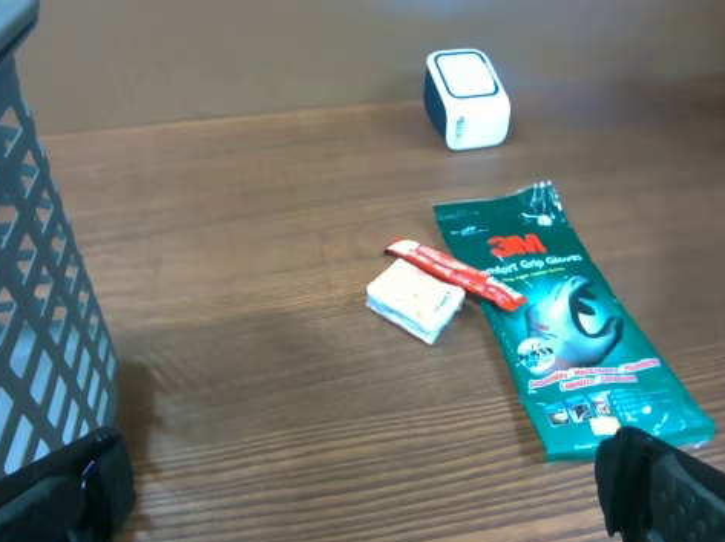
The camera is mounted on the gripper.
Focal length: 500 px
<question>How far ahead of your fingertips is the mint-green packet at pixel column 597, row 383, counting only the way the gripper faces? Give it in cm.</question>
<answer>Roughly 24.1 cm.</answer>
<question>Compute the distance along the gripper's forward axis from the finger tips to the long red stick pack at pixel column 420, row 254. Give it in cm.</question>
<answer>I'd say 38.0 cm.</answer>
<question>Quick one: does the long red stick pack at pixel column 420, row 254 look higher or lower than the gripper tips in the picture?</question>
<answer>In the picture, the long red stick pack at pixel column 420, row 254 appears higher than the gripper tips.</answer>
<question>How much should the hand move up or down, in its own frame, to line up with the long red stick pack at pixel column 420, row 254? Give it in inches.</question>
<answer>It's 4.9 in down.</answer>
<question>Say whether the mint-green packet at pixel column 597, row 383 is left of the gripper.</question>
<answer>Nope.</answer>
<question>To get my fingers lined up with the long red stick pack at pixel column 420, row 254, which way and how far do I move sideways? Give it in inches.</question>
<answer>Close to 1.8 in to the right.</answer>
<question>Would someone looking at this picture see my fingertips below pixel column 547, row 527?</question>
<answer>Nope.</answer>
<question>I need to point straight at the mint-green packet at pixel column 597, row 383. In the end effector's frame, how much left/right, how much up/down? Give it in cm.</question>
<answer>Go 17.5 cm to the right and 17.3 cm down.</answer>
